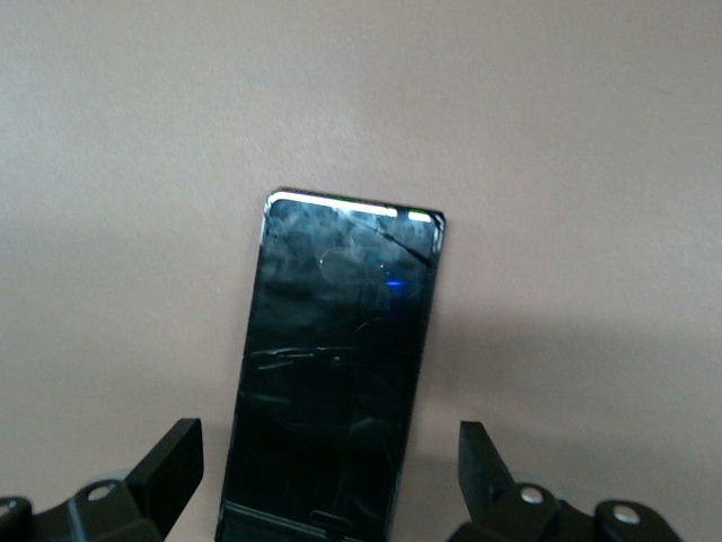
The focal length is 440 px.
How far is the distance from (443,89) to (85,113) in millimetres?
157

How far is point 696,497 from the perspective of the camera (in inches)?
6.98

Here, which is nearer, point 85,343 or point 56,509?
point 56,509

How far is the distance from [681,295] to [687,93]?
80 millimetres

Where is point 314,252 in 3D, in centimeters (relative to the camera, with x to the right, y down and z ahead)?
(-2.1, -0.8, 18.1)

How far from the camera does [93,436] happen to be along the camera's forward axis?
0.198 m

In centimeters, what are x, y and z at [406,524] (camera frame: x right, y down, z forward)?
(1.9, 10.9, 18.8)

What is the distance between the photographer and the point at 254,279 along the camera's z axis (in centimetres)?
18.8

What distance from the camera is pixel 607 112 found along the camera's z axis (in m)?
0.173

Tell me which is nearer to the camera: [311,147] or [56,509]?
[56,509]

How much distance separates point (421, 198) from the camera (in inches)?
7.11

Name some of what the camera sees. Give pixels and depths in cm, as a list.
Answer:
- long slim black phone (332, 363): 18.2 cm

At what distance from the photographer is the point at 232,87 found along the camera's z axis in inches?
7.30

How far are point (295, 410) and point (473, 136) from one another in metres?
0.136

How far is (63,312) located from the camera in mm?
196

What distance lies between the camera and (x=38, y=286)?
0.197 meters

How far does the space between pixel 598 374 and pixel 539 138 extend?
0.099 m

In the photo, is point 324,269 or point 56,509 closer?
point 56,509
